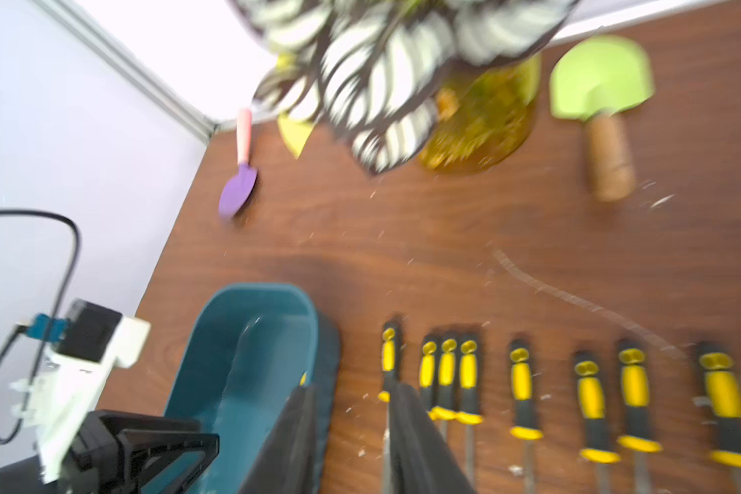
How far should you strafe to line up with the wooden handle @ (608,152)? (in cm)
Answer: right 22.7 cm
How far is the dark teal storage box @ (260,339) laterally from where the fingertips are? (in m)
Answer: left 0.095 m
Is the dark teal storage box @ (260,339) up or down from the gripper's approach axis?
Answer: down
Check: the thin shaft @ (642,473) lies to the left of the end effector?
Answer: no
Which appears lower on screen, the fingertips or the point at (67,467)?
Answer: the point at (67,467)
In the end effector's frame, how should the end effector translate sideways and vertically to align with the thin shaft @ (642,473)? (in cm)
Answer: right 18.9 cm, down 14.2 cm
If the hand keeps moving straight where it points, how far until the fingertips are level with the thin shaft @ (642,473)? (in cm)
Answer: approximately 6.0 cm
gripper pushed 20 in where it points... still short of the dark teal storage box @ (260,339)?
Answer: no
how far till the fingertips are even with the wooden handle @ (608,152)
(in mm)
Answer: approximately 217 mm
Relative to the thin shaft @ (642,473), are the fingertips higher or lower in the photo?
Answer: higher
